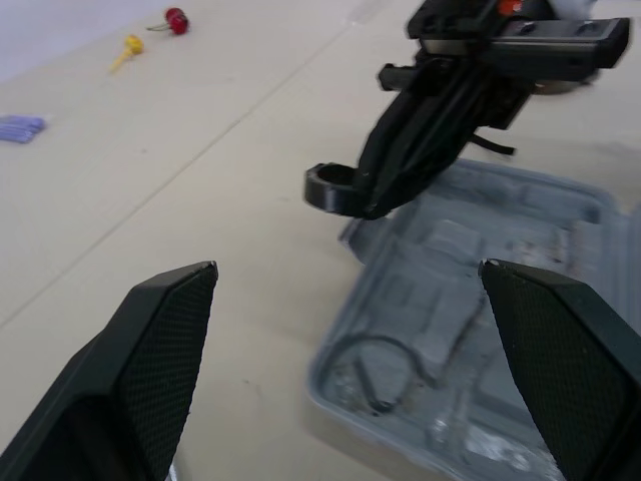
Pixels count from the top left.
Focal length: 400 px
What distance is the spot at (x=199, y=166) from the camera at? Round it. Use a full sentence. The picture puts the spot at (x=199, y=166) at a depth of 0.36 meters.
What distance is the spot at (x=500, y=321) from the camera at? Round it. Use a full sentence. The picture puts the spot at (x=500, y=321) at a depth of 0.09 meters.
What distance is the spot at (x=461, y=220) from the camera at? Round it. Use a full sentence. The picture puts the spot at (x=461, y=220) at a depth of 0.27 meters.
